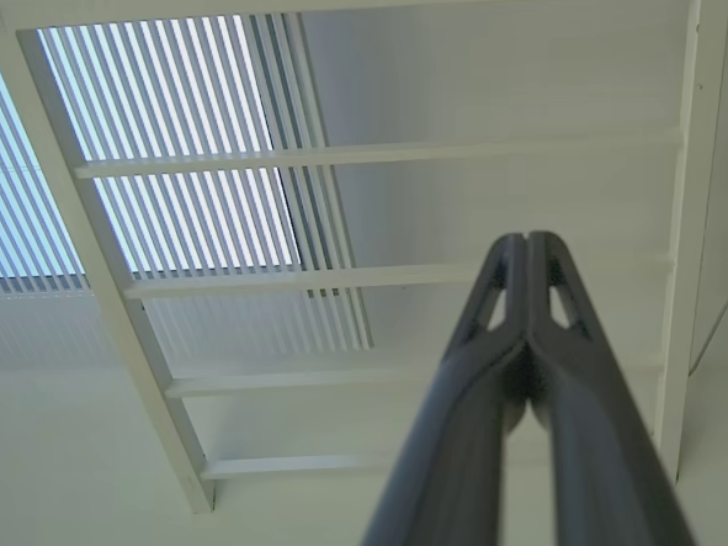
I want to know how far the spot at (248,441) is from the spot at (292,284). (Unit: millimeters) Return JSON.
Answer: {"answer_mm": 428}
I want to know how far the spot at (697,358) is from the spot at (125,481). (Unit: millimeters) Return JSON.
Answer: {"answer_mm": 1110}
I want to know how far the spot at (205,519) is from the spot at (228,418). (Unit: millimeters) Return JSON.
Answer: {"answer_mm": 183}
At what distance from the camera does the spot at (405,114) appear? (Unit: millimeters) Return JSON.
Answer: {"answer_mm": 987}
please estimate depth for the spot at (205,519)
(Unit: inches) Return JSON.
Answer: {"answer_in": 50.0}
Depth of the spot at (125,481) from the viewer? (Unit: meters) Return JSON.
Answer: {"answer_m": 1.336}
